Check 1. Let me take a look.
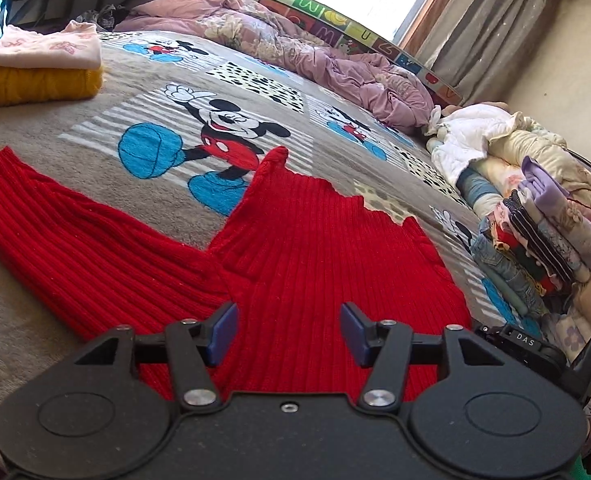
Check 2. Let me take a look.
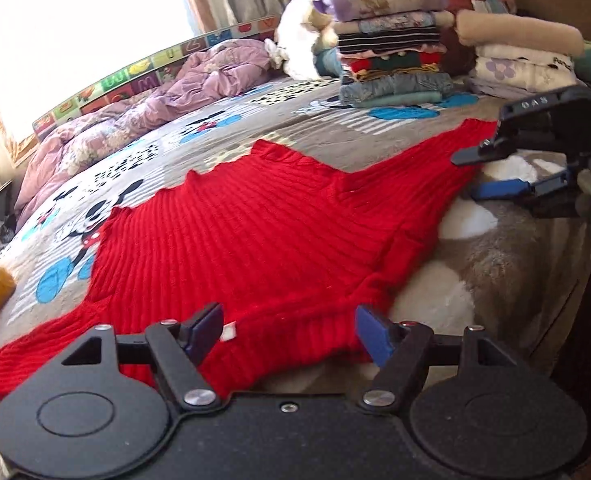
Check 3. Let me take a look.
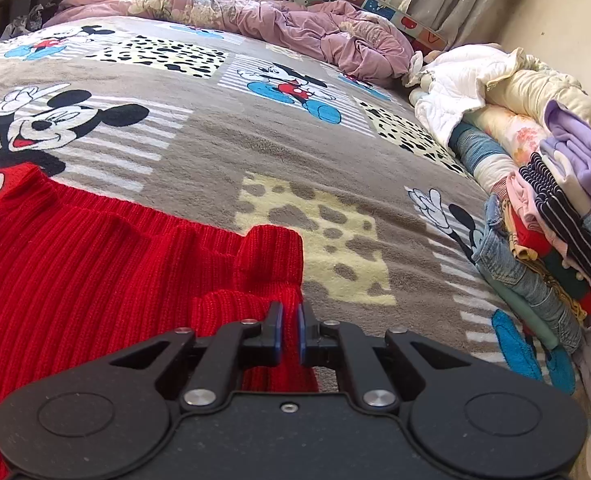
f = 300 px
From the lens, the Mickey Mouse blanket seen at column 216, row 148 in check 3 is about 30 centimeters away.
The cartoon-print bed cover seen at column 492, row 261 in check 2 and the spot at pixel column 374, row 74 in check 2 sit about 46 centimeters from each other.
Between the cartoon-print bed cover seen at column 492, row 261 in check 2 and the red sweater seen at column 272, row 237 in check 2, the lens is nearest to the cartoon-print bed cover.
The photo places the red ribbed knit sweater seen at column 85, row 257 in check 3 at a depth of 14 centimeters.
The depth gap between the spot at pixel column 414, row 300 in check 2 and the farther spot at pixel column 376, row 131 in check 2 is 23 centimeters.
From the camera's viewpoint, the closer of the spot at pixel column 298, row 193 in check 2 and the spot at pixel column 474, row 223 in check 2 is the spot at pixel column 474, row 223 in check 2.
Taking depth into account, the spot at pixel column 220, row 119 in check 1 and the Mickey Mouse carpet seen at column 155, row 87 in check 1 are 15 centimeters apart.
